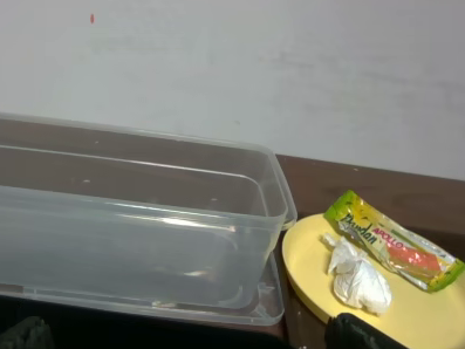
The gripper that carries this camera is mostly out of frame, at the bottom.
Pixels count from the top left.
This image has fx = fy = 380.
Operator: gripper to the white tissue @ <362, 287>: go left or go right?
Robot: Right, judging by the image.
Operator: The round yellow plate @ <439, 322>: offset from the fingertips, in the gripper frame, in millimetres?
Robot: Shift 219 millimetres to the right, 166 millimetres down and 176 millimetres forward.
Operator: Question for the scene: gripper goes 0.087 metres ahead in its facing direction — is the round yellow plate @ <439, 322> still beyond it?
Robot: Yes
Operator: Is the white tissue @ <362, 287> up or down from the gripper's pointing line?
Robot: For pointing at the white tissue @ <362, 287>, the required vertical shift in the tool frame is down.
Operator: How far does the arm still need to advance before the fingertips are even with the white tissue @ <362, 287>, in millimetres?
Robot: 185 millimetres forward.
